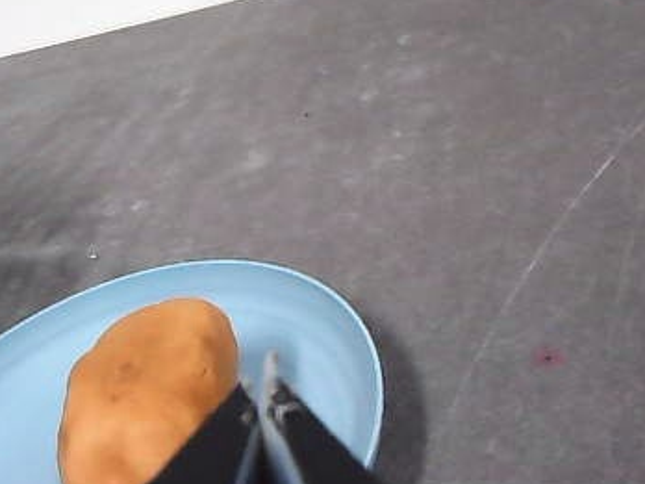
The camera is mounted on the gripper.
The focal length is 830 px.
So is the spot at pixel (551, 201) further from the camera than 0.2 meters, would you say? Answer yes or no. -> Yes.
